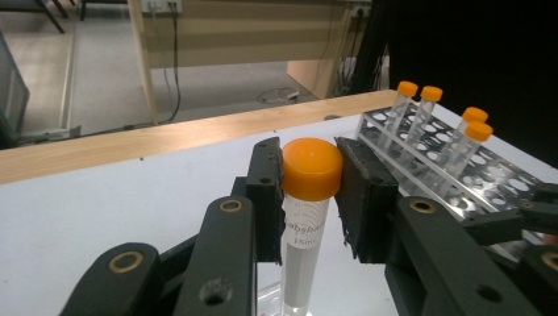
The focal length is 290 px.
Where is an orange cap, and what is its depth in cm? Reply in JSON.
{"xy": [312, 159], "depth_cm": 8.6}
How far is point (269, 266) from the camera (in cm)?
27.3
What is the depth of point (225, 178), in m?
0.362
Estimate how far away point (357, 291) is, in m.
0.263
